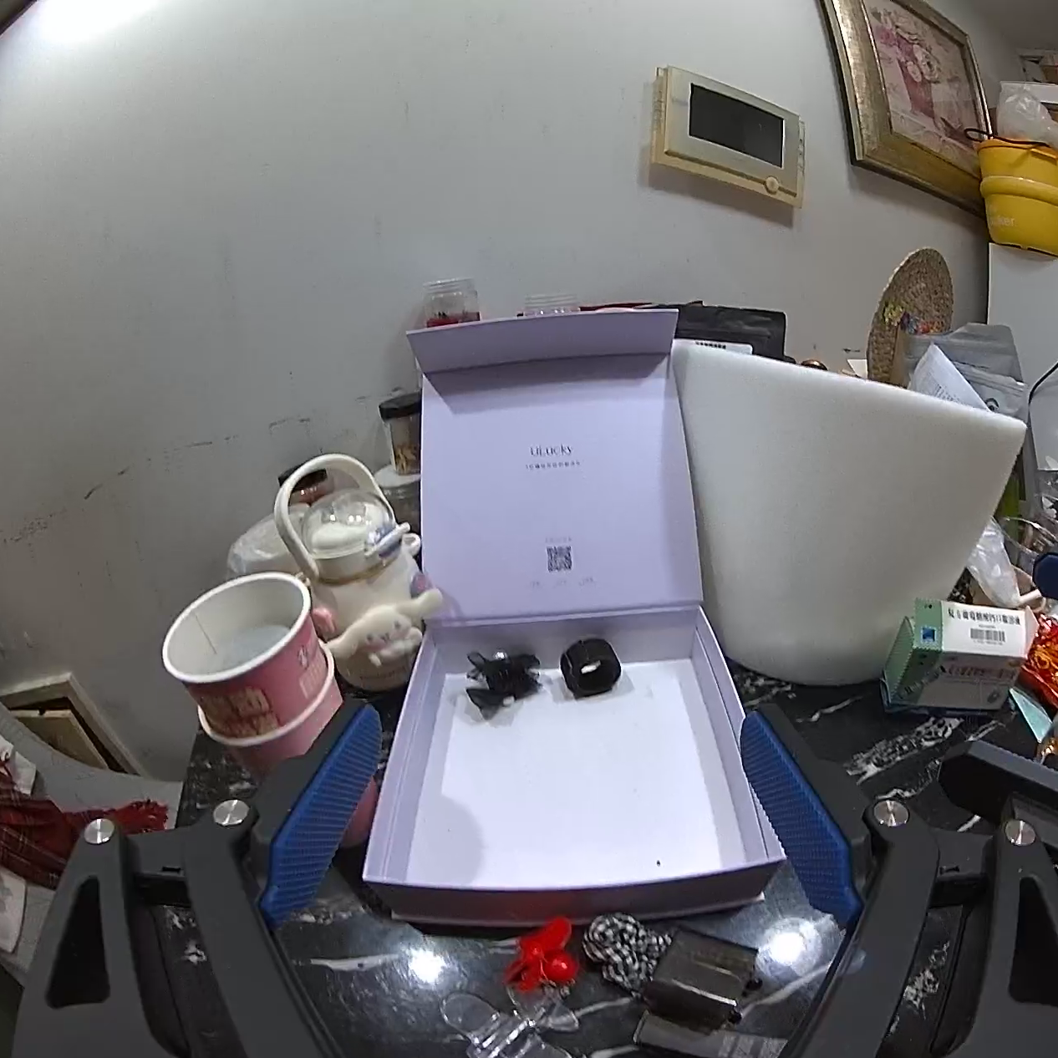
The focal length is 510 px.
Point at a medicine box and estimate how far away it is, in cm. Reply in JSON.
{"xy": [958, 653], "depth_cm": 29.2}
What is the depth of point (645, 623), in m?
0.403
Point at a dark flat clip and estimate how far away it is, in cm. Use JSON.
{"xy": [704, 974], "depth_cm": 17.1}
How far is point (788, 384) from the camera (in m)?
0.298
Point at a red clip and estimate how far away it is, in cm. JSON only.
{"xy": [546, 962], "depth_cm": 20.8}
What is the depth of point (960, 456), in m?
0.251
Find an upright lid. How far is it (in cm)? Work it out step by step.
Position in the image: (559, 469)
Edges: (422, 475), (687, 456)
Span in the image = √((687 − 422)² + (475 − 456)²) = 266 px
True span ≈ 22.2 cm
Depth = focal length × true span ÷ span in the image = 510 × 22.2 ÷ 266 = 42.6 cm
